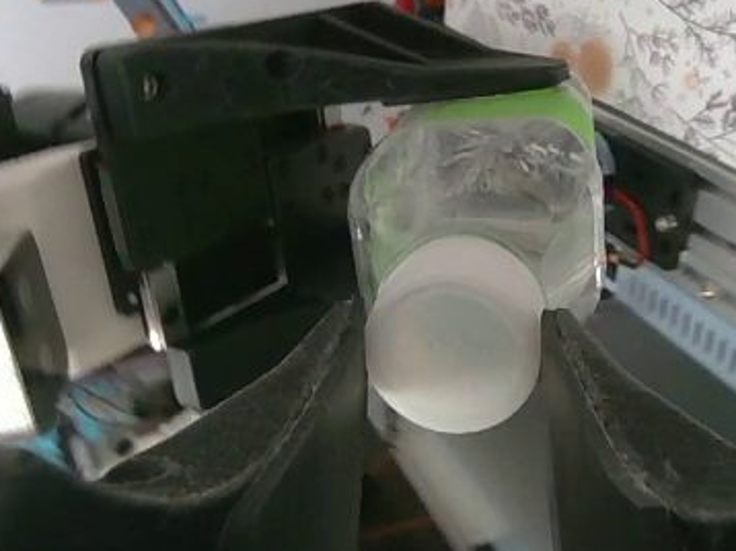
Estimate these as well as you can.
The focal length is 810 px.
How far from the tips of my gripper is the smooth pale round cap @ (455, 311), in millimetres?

15

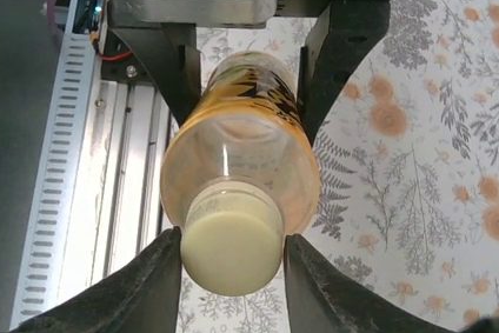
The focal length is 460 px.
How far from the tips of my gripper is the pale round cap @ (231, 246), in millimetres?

16

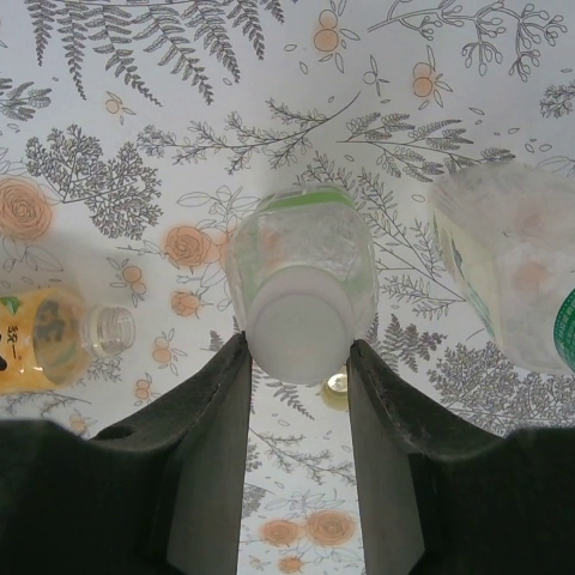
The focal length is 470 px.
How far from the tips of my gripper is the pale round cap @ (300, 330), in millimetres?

6

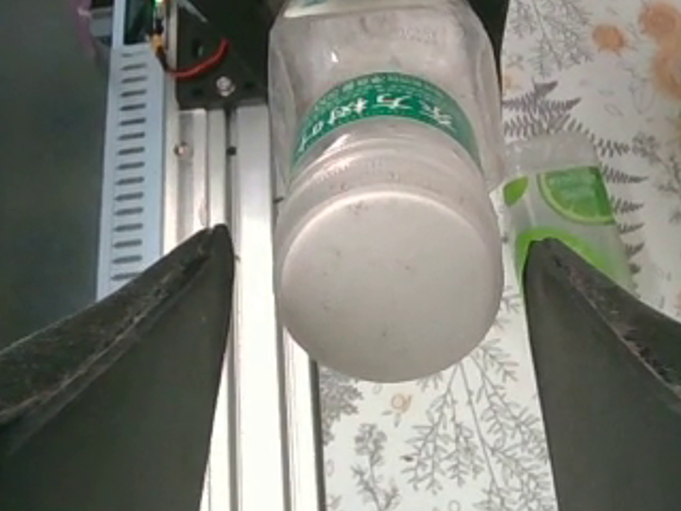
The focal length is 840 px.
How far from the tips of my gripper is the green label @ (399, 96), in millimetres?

39

